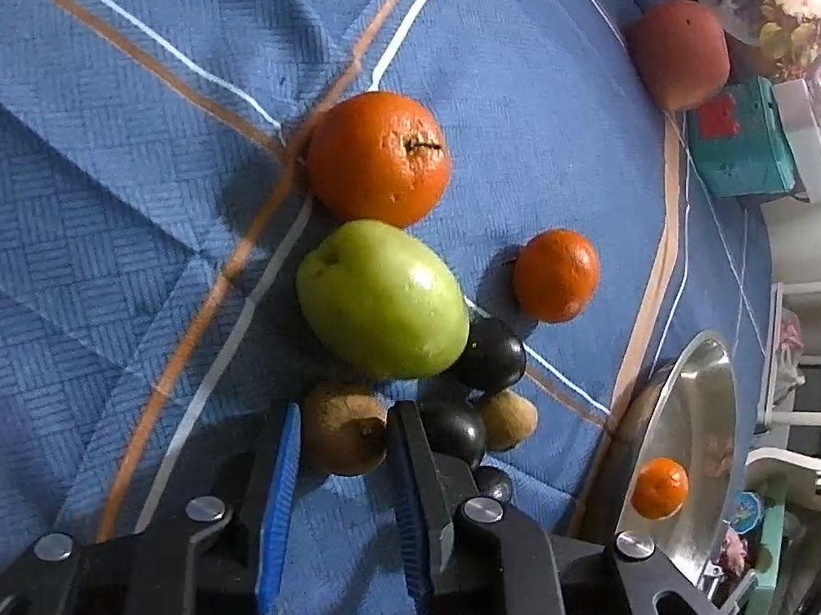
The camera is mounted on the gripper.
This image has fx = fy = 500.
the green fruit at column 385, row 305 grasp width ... 4.7cm
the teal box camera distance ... 28.9cm
